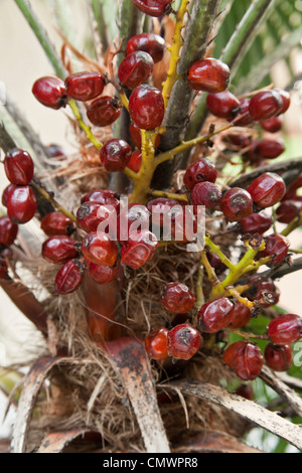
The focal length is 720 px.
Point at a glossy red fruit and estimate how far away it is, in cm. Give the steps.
Location: (146, 107)
Endpoints: (143, 85), (149, 129)
Size in pixels = sqrt((149 - 143)^2 + (129 - 85)^2) = 44 px
True size ≈ 2.0 cm
Depth = focal length * true size / size in pixels = 720 * 2.0 / 44 = 32.7 cm
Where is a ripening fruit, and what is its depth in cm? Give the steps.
Location: (208, 75)
Endpoints: (187, 74), (229, 76)
Size in pixels = sqrt((229 - 187)^2 + (76 - 74)^2) = 42 px
True size ≈ 1.9 cm
Depth = focal length * true size / size in pixels = 720 * 1.9 / 42 = 32.6 cm
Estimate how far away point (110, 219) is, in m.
0.33
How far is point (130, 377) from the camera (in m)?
0.39
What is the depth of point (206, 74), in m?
0.33
